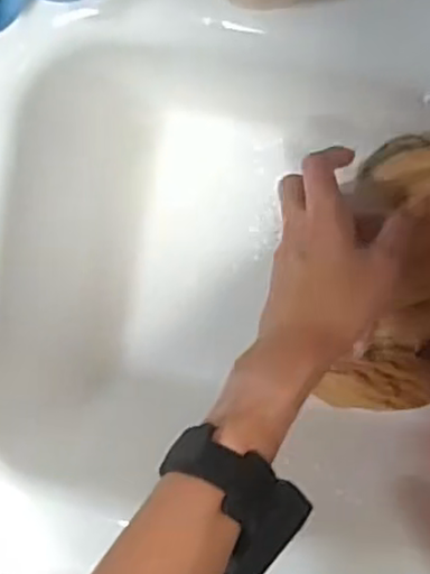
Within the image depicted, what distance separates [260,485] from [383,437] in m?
0.244

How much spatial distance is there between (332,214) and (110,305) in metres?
0.221

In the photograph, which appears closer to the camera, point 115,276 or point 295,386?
point 295,386

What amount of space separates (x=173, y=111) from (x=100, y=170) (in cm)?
7.1

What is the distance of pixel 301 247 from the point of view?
18.25 inches

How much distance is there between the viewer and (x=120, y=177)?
0.586 metres

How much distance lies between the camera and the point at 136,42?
53.3 cm

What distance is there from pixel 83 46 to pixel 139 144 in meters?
0.089

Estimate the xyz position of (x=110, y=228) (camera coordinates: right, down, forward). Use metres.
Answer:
(-0.083, -0.045, 0.595)

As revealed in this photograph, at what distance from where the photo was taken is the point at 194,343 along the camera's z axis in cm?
64.4

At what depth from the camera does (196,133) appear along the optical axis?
59.4cm

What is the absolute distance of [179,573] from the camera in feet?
1.089

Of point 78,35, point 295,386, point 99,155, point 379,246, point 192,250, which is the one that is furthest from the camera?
point 192,250

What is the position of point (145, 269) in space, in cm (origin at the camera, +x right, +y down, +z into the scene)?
(-5.8, -1.4, 61.7)

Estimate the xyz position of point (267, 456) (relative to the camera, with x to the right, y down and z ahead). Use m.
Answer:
(0.027, 0.090, 0.394)

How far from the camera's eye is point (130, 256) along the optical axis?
0.609 metres

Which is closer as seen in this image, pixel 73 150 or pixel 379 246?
pixel 379 246

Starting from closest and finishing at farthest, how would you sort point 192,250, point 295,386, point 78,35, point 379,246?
point 295,386 < point 379,246 < point 78,35 < point 192,250

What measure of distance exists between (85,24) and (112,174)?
11.3cm

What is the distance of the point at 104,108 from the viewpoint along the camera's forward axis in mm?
555

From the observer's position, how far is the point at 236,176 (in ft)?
2.022

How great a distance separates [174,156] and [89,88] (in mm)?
89

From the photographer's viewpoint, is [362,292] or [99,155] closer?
[362,292]
